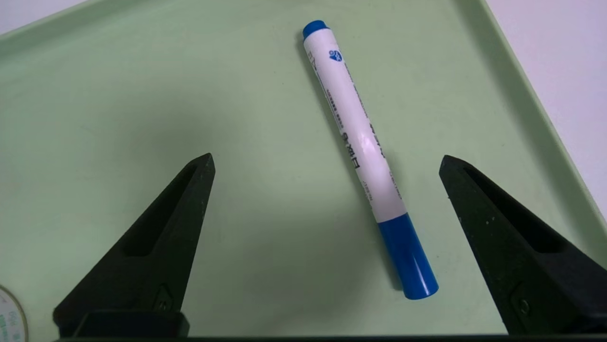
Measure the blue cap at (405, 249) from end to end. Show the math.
Actual size: about 3.8 cm
Endpoints: (394, 218), (424, 297)
Size in the image = sqrt((424 - 394)^2 + (297 - 218)^2) = 85 px
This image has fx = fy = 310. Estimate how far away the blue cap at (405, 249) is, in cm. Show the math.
Depth = focal length * actual size / size in the image = 310 * 3.8 / 85 = 13.9 cm
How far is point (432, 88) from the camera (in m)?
0.164
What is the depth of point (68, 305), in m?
0.062
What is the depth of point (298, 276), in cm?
15.6
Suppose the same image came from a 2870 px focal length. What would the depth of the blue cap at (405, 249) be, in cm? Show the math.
Depth = focal length * actual size / size in the image = 2870 * 3.8 / 85 = 128.3 cm
